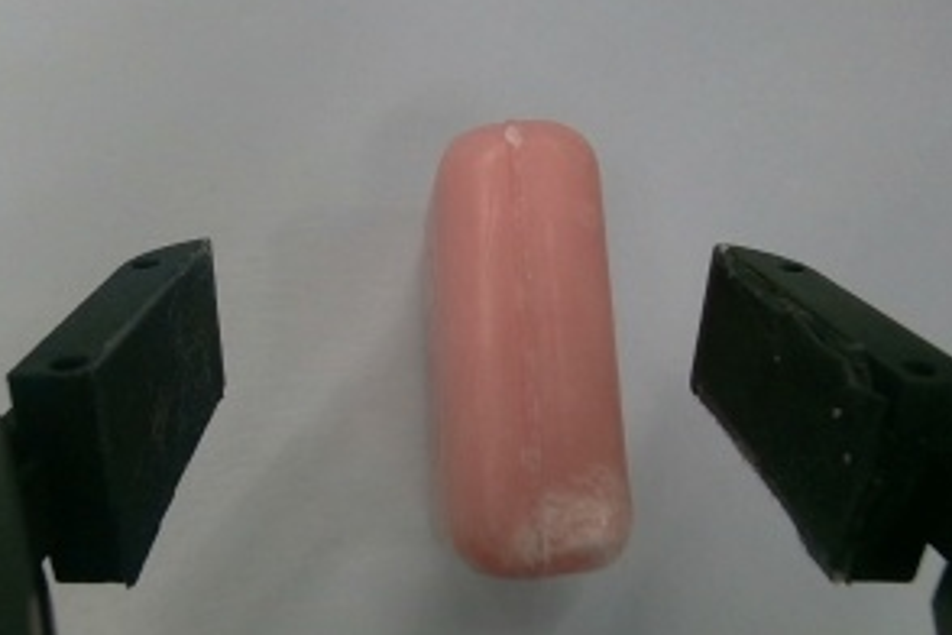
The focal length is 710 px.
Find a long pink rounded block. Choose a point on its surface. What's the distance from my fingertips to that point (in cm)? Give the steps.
Where the fingertips would meet: at (477, 317), depth ≈ 11.2 cm
Long pink rounded block: at (522, 354), depth ≈ 11.5 cm
Forward = object depth - fingertip depth = 11.5 - 11.2 = 0.3 cm
Right of the fingertips ≈ 0.8 cm
Down from the fingertips ≈ 0.6 cm
Straight-line distance = sqrt(forward^2 + right^2 + down^2) = sqrt(0.3^2 + 0.8^2 + 0.6^2) = 1.0 cm
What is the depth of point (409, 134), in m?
0.18
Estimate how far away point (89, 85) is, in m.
0.18
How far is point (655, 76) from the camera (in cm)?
18.9
